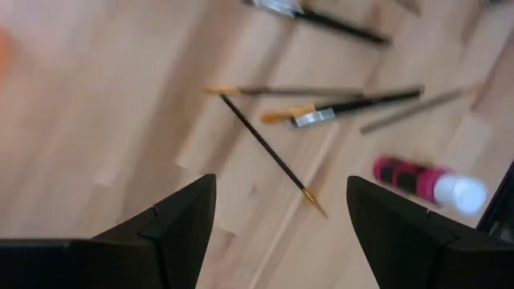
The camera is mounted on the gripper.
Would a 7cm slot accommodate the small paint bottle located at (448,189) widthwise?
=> Yes
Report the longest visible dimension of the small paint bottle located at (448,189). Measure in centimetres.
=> Somewhere around 10cm.
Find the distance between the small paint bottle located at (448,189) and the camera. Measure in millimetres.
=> I'd say 203mm.
